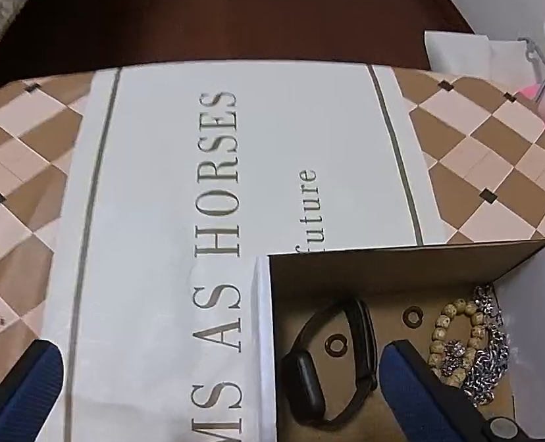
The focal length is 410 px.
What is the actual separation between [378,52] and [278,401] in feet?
3.486

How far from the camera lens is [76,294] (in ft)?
0.745

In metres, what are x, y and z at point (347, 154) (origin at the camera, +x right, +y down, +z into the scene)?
(0.057, -0.049, 0.295)

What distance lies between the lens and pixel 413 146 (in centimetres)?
30.6

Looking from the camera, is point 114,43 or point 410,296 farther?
point 114,43

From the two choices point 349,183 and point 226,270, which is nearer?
point 226,270

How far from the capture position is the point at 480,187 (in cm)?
29.5

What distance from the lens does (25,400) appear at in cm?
7.8

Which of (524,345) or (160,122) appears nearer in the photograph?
(524,345)

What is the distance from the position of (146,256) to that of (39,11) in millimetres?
1283

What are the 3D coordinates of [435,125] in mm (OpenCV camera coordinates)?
(141, -81, 320)

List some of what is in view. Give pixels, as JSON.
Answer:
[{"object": "band", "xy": [323, 371]}]

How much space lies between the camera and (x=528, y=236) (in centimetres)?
27.9

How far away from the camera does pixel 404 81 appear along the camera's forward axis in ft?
1.119

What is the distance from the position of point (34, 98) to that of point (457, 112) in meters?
0.377

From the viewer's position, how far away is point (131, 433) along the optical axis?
193mm

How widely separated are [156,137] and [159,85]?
0.058 metres

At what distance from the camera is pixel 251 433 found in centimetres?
20.2
